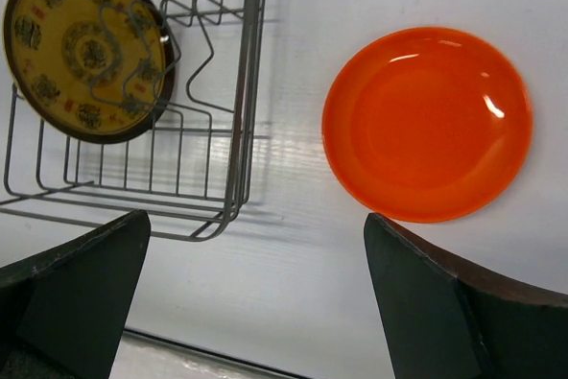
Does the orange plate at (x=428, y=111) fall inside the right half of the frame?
yes
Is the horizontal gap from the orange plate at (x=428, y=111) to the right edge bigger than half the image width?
no
